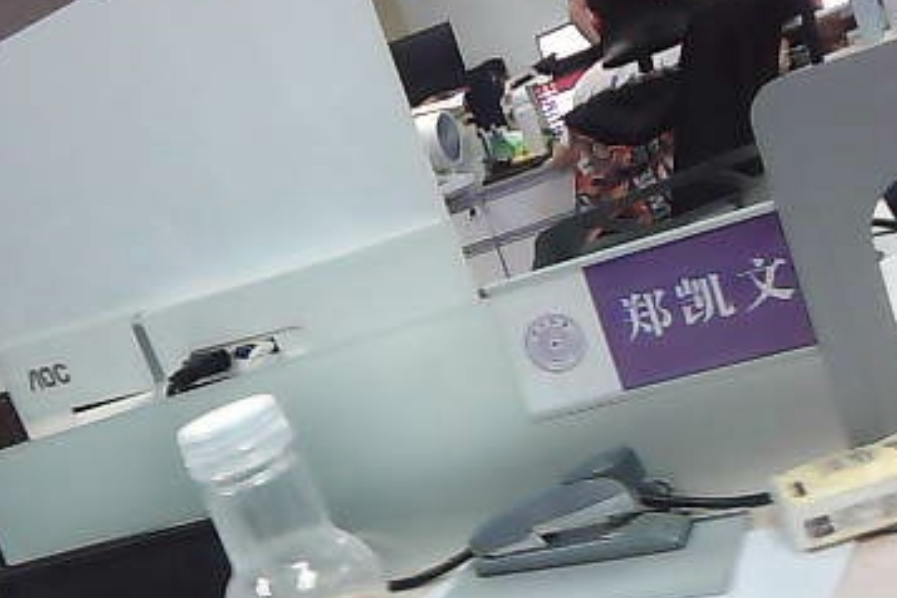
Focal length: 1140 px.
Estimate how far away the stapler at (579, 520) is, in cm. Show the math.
Real span ≈ 5.5 cm
Opposite edges: (572, 470), (585, 562)
Apparent span = √((585 - 572)² + (562 - 470)²) = 93 px
Distance from the camera = focal length · real span / apparent span = 1140 · 5.5 / 93 = 67.4 cm
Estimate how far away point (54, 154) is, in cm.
95.9
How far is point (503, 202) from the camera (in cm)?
370.2
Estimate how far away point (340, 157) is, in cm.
83.5
